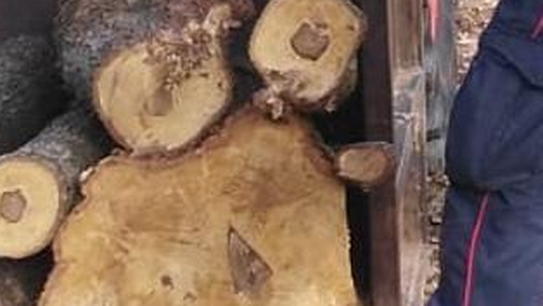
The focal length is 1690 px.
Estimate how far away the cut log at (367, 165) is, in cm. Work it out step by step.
Opposite edges: (333, 164), (394, 164)
Physical size ~ 12.6 cm
Size in the image = 394 - 333 = 61 px
Distance from the camera = focal length * physical size / size in the image = 1690 * 12.6 / 61 = 349.1 cm
